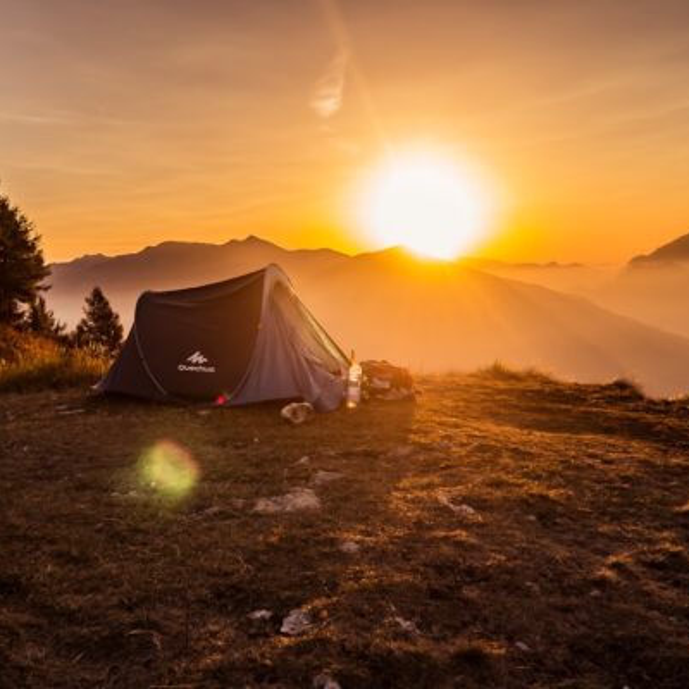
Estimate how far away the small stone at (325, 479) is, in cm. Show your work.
Edge pixels: (311, 485), (343, 474)
Physical span ~ 37.1 cm
Apparent span = sqrt((343 - 311)**2 + (485 - 474)**2) = 34 px
Focal length ~ 540 px
Distance = focal length * physical span / apparent span = 540 * 37.1 / 34 = 589.2 cm
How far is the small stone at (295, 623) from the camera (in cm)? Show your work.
Edge pixels: (280, 625), (311, 625)
Physical span ~ 19.0 cm
Apparent span = 311 - 280 = 31 px
Distance = focal length * physical span / apparent span = 540 * 19.0 / 31 = 331.0 cm
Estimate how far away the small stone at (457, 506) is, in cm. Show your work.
Edge pixels: (437, 499), (476, 513)
Physical span ~ 40.0 cm
Apparent span = sqrt((476 - 437)**2 + (513 - 499)**2) = 41 px
Distance = focal length * physical span / apparent span = 540 * 40.0 / 41 = 526.8 cm
